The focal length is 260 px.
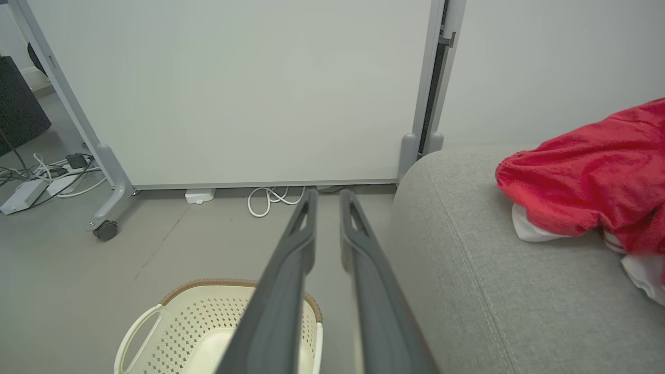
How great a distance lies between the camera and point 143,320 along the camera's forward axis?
39.9 cm

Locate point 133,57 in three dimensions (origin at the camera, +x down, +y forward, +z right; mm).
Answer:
(-328, 629, -503)

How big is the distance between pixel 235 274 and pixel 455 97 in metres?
0.76

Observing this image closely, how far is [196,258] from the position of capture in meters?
0.71

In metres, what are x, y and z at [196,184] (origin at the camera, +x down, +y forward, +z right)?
(-0.006, 0.866, -0.457)

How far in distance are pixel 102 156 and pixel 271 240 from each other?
0.61m

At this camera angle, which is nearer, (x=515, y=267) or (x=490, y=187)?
(x=515, y=267)

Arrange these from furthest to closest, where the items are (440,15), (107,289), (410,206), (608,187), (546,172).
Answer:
(107,289) → (440,15) → (410,206) → (546,172) → (608,187)

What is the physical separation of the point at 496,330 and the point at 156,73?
85.4 cm

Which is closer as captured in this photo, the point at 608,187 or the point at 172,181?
the point at 608,187

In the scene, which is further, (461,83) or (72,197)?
(72,197)

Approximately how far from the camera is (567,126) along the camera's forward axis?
27.64 inches

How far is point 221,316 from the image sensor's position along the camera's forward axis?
0.51 meters

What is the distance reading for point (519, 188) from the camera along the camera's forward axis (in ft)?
0.90

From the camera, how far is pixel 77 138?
4.898 feet

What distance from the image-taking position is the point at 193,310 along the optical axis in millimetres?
478

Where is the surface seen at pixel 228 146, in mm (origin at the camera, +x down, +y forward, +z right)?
(-120, 778, -313)

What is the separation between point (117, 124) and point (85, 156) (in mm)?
635

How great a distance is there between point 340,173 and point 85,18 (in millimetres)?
768

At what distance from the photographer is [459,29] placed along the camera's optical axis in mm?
582

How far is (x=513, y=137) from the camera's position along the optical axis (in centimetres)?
74.0

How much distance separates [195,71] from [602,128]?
78.1 cm

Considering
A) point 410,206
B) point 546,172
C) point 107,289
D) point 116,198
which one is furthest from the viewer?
point 116,198
